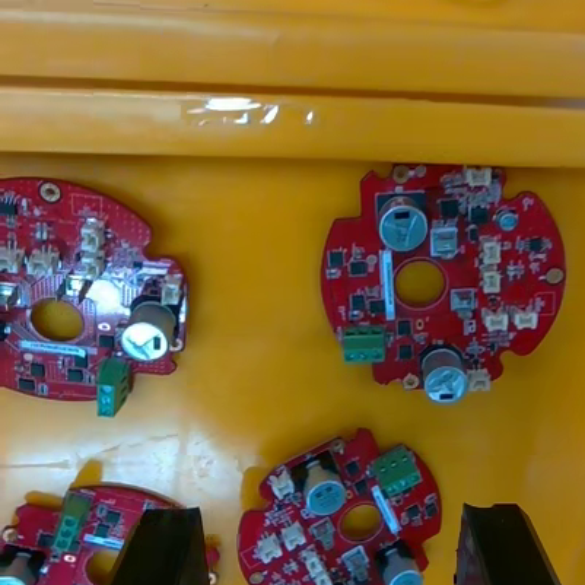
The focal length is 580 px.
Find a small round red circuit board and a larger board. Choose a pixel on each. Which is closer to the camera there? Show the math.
Small round red circuit board: at (339, 522), depth ≈ 24.6 cm
Larger board: at (444, 277), depth ≈ 21.8 cm
Depths: 21.8 < 24.6
Closer: larger board
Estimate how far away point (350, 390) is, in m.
0.236
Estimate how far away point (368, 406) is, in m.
0.239
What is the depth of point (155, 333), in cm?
19.1
